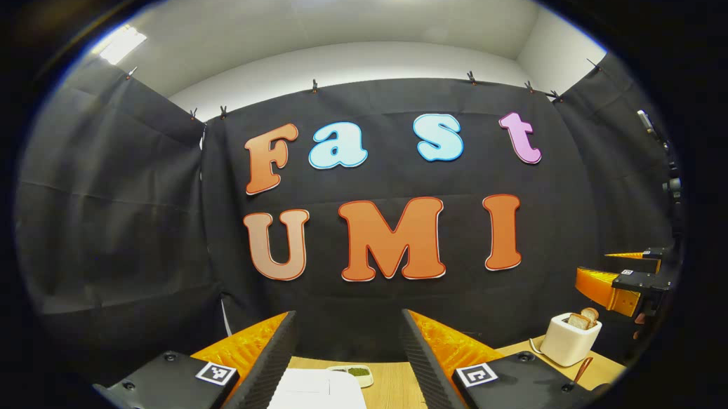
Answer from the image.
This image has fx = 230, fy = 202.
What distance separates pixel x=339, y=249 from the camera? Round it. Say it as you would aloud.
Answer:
Sixty-eight centimetres.
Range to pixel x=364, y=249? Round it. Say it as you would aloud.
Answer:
Sixty-six centimetres.
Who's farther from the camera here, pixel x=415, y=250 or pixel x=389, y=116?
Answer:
Pixel x=389, y=116.
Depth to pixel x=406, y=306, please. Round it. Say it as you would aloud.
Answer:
Sixty centimetres.
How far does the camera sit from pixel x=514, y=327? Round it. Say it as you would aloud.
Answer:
Forty-nine centimetres.
